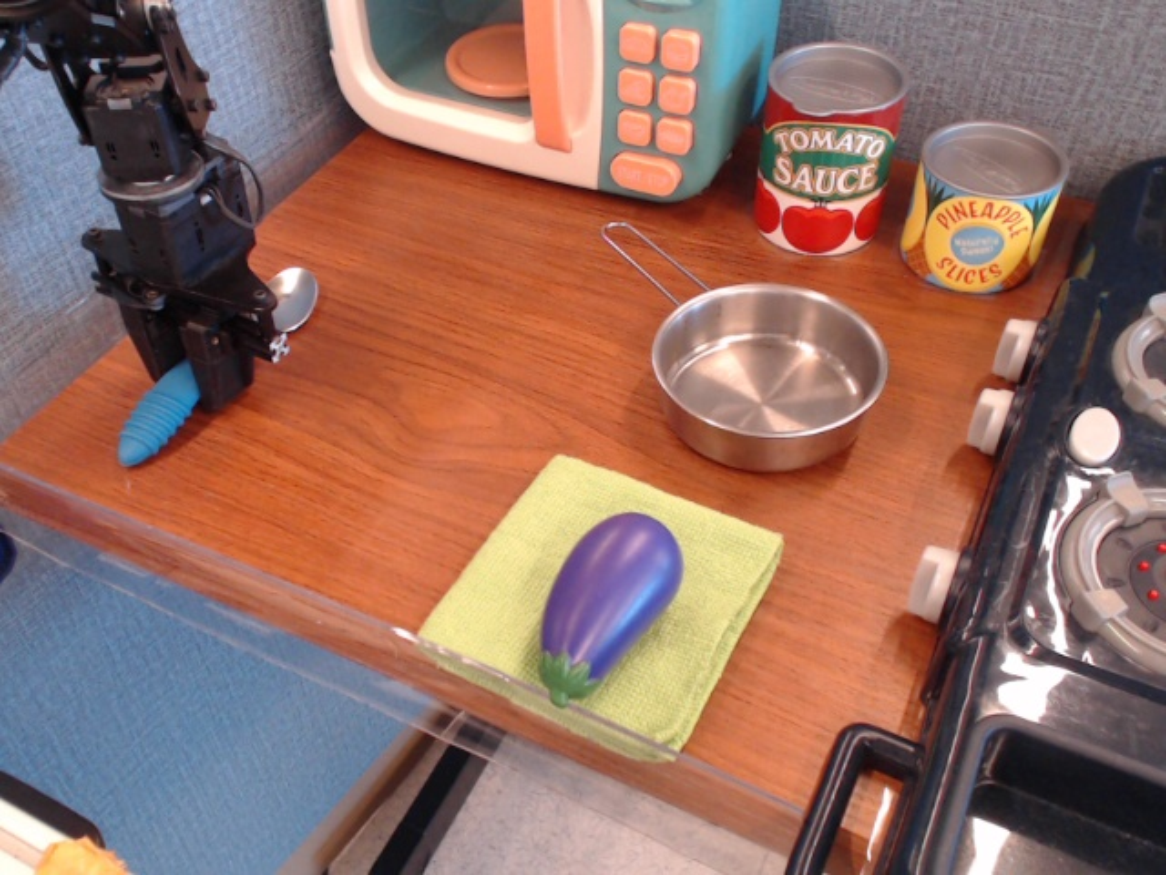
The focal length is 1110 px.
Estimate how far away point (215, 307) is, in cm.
46.6
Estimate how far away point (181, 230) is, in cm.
44.4
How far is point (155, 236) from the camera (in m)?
0.44
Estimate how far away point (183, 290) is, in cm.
45.6
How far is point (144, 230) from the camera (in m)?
0.44
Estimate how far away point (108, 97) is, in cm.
41.2
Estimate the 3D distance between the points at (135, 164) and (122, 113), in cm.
2.1
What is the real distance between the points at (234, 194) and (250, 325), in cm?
5.5
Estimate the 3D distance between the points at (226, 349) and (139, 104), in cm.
10.6
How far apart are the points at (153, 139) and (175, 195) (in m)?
0.02
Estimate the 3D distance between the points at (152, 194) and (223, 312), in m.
0.06
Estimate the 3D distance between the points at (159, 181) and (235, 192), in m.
0.04
